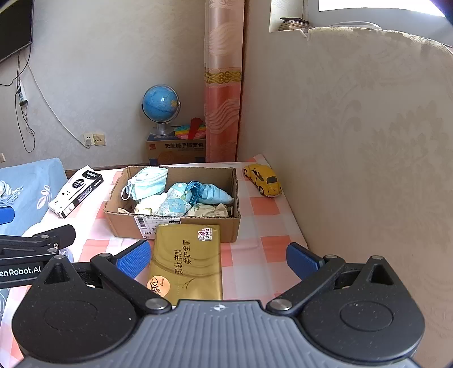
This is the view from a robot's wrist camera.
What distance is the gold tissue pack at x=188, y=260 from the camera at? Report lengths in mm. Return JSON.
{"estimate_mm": 261}
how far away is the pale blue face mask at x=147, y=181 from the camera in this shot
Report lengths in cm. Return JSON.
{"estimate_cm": 36.4}
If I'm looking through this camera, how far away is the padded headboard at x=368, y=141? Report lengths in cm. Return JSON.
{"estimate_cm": 20.2}
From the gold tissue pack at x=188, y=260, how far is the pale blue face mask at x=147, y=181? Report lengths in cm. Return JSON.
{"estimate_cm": 17.4}
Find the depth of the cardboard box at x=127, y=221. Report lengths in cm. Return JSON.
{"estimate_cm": 32.0}
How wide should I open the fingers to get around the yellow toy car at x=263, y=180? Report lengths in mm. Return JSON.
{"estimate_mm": 54}
